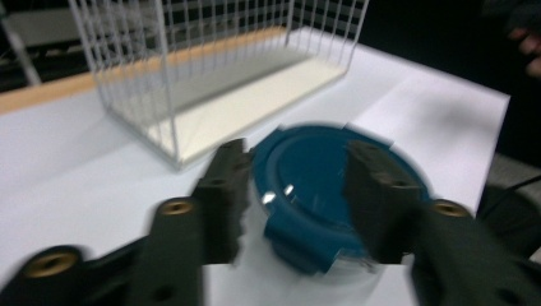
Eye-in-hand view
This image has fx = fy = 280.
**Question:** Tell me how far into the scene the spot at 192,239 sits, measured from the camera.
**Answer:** 6 centimetres

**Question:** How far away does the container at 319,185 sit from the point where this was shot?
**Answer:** 21 centimetres

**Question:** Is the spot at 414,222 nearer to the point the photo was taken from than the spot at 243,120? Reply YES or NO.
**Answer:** YES

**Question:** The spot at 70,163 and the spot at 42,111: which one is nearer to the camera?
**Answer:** The spot at 70,163

